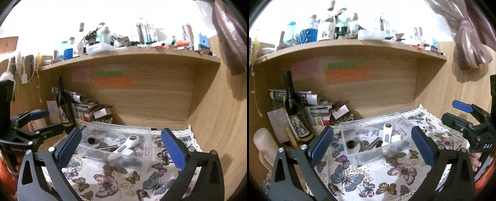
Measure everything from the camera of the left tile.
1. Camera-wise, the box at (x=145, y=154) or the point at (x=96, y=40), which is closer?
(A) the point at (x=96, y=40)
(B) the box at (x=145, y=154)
(B) the box at (x=145, y=154)
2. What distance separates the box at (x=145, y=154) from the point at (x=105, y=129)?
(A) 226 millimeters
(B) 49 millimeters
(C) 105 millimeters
(A) 226 millimeters
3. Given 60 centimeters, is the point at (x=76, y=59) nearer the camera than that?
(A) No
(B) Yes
(B) Yes
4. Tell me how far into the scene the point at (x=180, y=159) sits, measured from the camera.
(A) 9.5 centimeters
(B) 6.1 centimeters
(B) 6.1 centimeters
